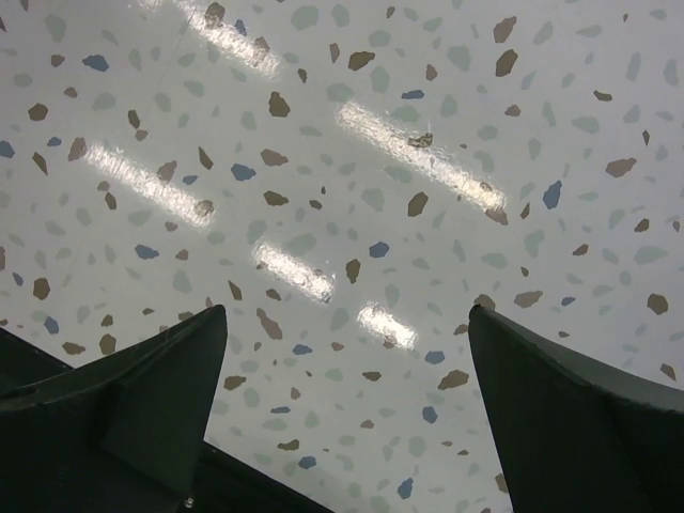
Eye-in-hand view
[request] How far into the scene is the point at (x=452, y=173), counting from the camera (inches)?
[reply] 13 in.
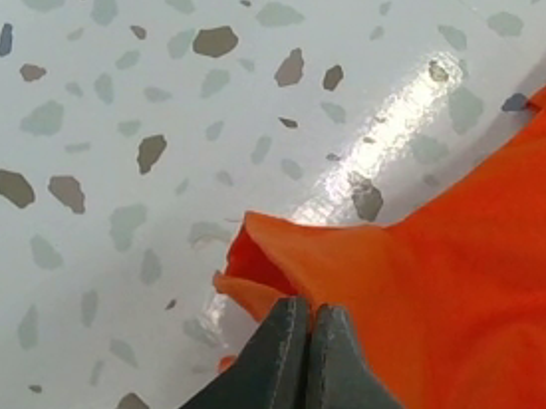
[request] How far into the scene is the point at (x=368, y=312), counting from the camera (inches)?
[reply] 11 in.
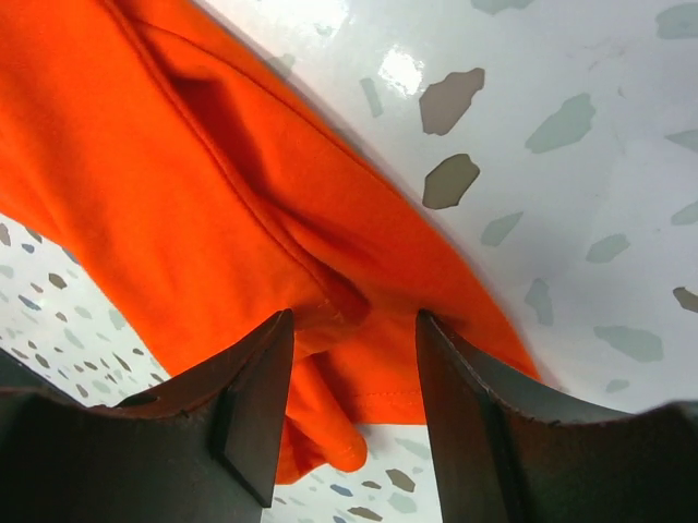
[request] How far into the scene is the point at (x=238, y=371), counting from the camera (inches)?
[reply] 4 in.
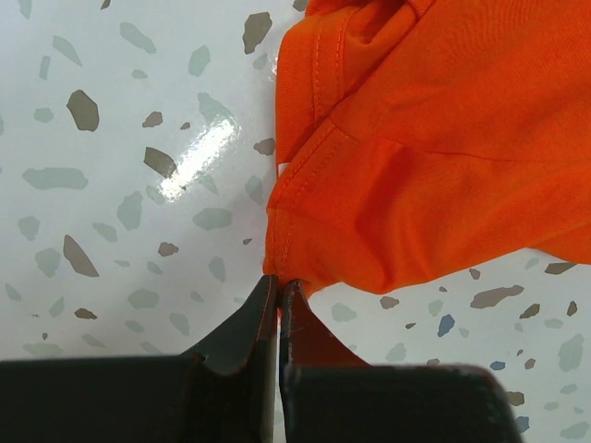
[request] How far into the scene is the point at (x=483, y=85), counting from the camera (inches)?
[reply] 6 in.
